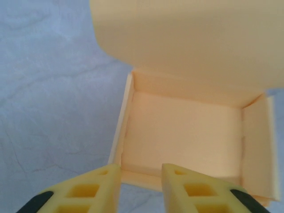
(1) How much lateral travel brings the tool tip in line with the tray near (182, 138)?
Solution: Right 0.050 m
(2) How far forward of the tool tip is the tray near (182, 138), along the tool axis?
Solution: About 0.101 m
